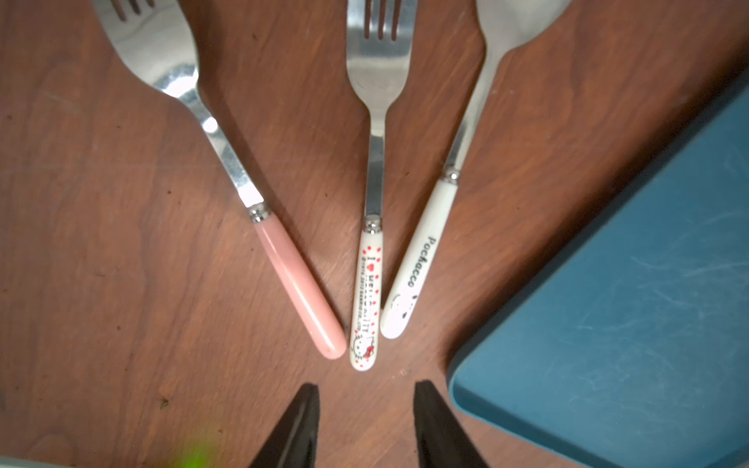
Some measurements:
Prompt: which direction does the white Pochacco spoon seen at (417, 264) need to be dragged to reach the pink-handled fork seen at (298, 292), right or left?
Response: left

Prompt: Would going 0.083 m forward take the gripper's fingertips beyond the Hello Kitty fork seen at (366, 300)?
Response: Yes.

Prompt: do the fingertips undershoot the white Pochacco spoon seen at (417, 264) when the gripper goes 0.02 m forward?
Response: Yes.

